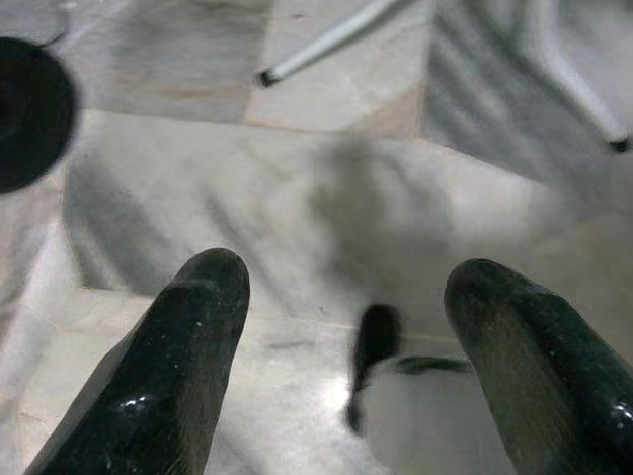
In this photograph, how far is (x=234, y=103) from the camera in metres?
0.72

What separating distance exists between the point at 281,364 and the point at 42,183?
20.35 inches

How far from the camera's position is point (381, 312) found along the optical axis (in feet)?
2.11

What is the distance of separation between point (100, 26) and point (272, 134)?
0.43 metres

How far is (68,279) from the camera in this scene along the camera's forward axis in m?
0.69

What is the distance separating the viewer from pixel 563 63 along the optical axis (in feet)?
1.92

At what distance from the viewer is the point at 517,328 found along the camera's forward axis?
0.07 m

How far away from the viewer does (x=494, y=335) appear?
8.0 centimetres

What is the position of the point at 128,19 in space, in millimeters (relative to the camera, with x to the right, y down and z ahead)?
(-364, -421, 802)

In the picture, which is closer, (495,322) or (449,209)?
(495,322)

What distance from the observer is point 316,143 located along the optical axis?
27.28 inches

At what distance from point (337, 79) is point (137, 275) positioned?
18.45 inches

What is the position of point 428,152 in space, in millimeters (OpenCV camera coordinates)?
(185, -140, 681)

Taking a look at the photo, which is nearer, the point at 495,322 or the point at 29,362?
the point at 495,322

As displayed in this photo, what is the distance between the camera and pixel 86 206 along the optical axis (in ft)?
2.31

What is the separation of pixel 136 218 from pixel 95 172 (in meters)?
0.11

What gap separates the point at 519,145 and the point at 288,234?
15.95 inches

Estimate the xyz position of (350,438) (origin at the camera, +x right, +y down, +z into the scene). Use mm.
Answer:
(51, 299, 616)

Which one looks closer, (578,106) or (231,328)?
(231,328)

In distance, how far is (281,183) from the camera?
687 mm

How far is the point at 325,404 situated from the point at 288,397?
0.06 m
